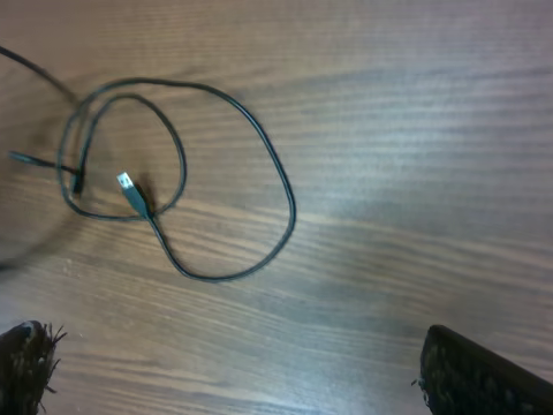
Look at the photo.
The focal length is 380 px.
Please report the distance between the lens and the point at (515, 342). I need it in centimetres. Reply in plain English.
Measured from the camera, the point at (515, 342) is 27.8cm away.
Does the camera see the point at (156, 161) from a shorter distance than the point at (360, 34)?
No
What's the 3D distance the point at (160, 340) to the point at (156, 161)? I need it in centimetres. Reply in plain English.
The direct distance between the point at (160, 340) and the point at (156, 161) works out to 17.4cm.
